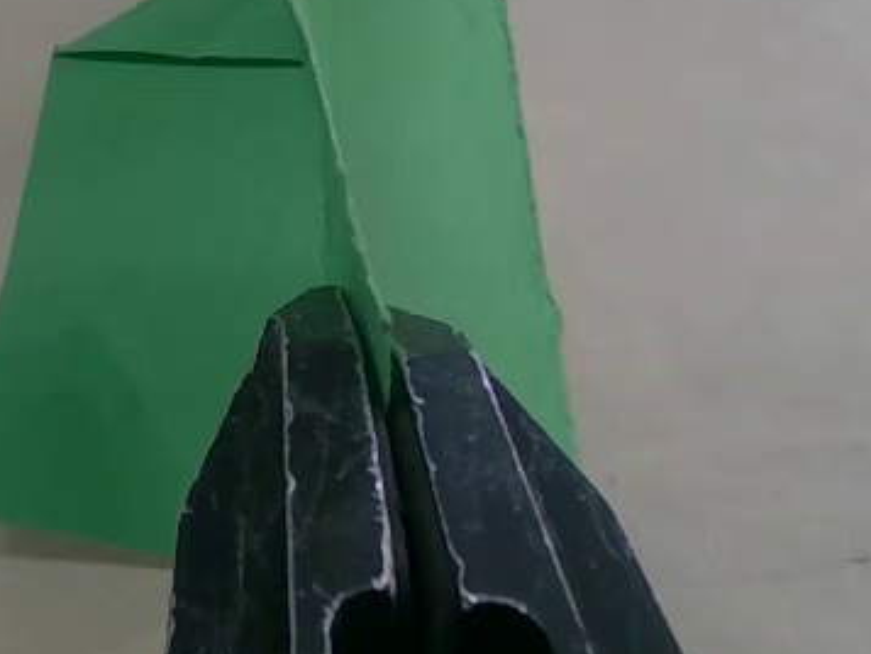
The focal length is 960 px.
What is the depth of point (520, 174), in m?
0.138
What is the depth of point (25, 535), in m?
0.116
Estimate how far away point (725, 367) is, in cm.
12.2
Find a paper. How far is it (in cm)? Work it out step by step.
Pixel: (247, 169)
Edge pixels: (38, 144), (537, 245)
Span in the image = √((537 - 38)² + (245 - 144)²) = 509 px
Physical span ≈ 7.7 cm
Depth = focal length · physical span / span in the image = 960 · 7.7 / 509 = 14.5 cm
